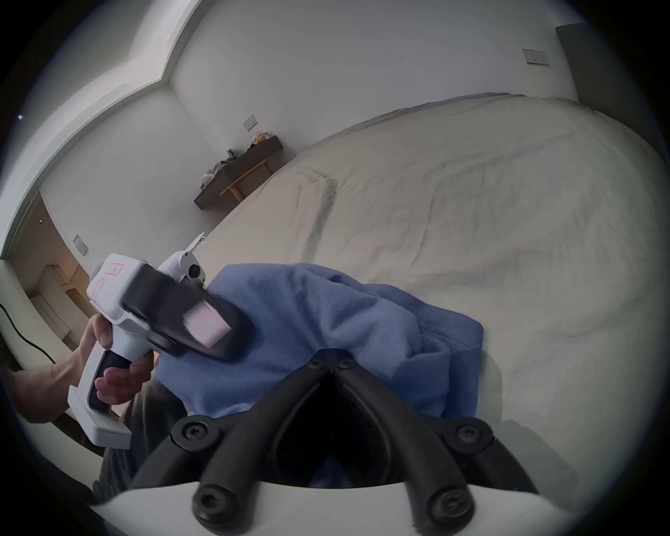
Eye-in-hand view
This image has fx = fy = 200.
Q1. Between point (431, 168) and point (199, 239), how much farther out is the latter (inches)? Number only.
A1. 46.2

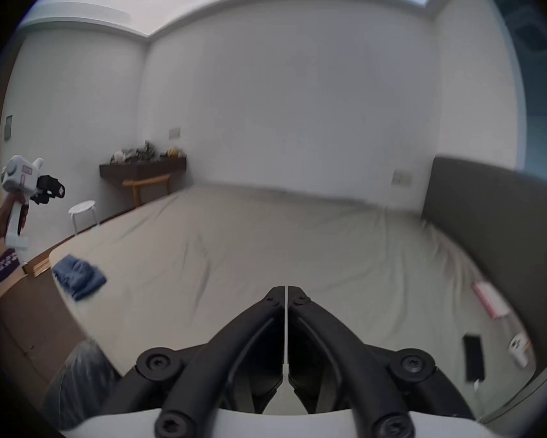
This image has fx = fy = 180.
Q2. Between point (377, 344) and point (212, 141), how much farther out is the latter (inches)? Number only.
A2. 48.4

